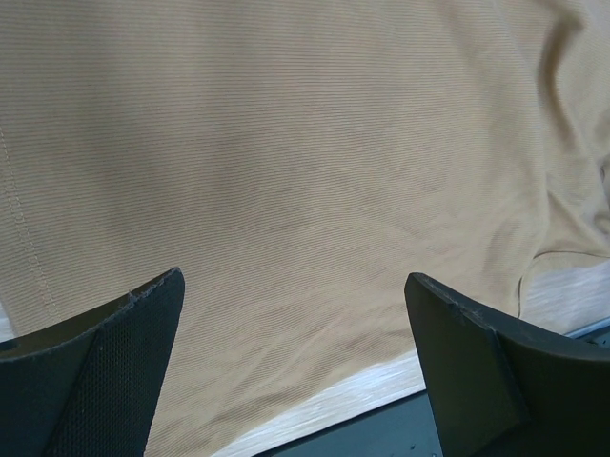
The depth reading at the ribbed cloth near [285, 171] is 7.9 in.
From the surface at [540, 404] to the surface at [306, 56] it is 6.8 in.
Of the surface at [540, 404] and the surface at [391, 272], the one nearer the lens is the surface at [540, 404].
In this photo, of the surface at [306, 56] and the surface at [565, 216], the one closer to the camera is the surface at [306, 56].
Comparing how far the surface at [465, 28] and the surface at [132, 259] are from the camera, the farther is the surface at [465, 28].
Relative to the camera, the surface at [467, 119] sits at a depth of 9.9 in.
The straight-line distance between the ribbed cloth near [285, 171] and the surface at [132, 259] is 3.5 in.
